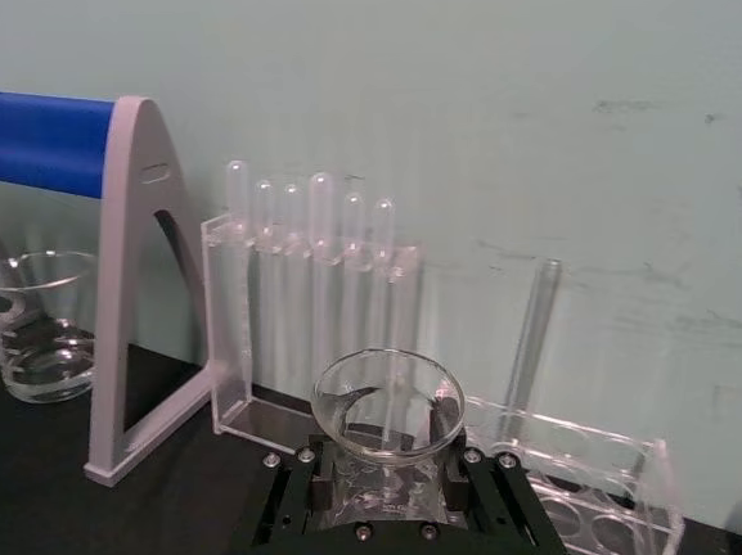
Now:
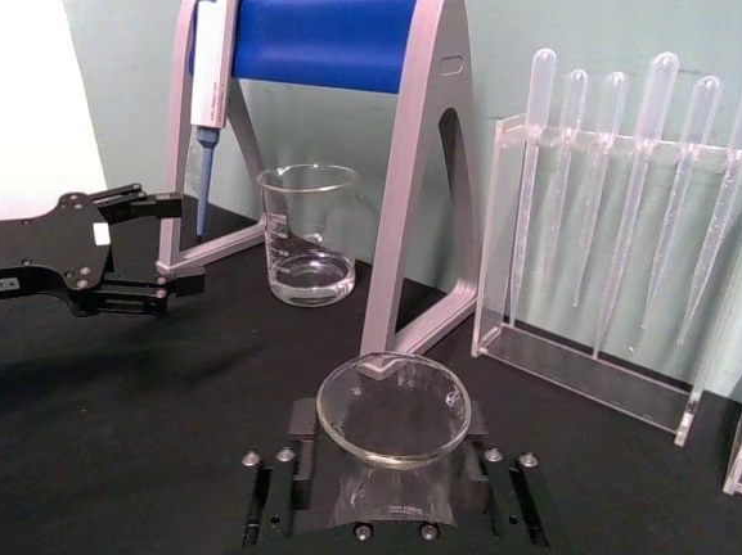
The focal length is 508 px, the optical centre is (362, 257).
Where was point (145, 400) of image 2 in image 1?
out of view
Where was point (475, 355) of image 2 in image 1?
[218, 433]
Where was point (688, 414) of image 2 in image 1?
hidden
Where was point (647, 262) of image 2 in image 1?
[356, 333]
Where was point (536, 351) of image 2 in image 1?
[274, 421]
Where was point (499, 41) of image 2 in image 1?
[216, 141]
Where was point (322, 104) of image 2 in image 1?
hidden
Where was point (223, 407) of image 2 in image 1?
out of view
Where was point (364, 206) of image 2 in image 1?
hidden
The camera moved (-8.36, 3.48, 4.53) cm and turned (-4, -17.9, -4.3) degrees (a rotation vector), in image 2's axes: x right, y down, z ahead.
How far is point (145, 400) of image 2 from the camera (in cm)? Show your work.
In image 1: out of view, so can't triangulate
Estimated depth ≈ 36.2 cm
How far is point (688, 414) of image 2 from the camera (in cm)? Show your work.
In image 1: hidden, so can't triangulate
Estimated depth ≈ 31.5 cm
